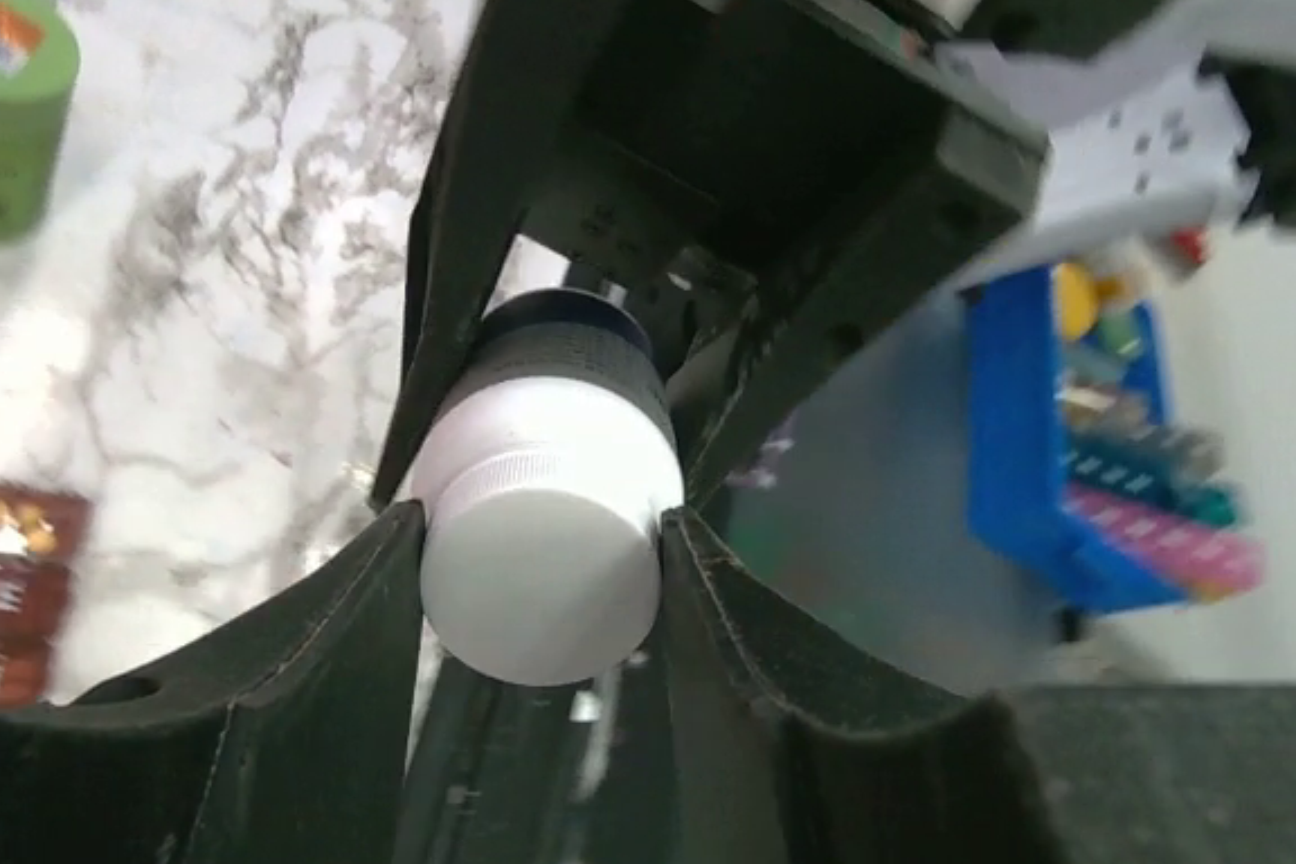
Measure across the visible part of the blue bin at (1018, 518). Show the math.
True span ≈ 30.3 cm
Edge pixels: (971, 306), (1099, 613)
Span in pixels = √((1099 − 971)² + (613 − 306)²) = 333 px
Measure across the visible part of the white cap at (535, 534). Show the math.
True span ≈ 5.2 cm
Edge pixels: (500, 677), (573, 380)
Span in pixels = √((573 − 500)² + (677 − 380)²) = 306 px
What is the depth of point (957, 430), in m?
0.779
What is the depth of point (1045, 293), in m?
0.784
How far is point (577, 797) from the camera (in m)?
0.448
